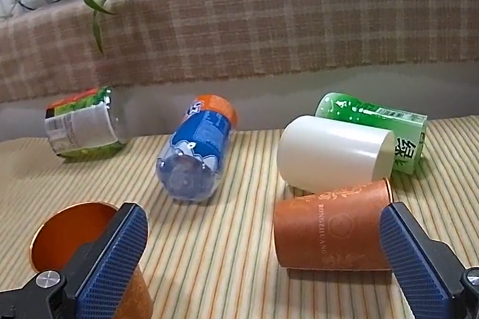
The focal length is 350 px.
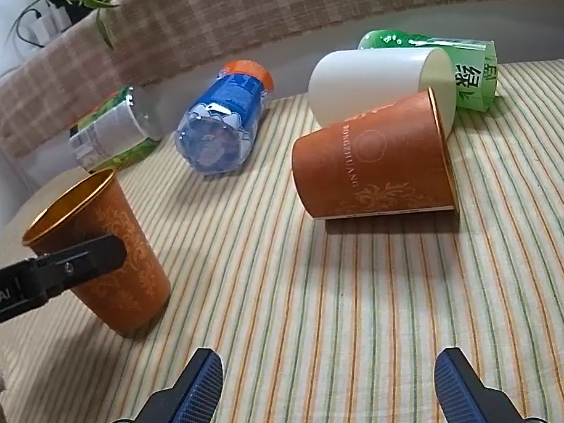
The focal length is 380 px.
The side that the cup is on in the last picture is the right.
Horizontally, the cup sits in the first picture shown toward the right.
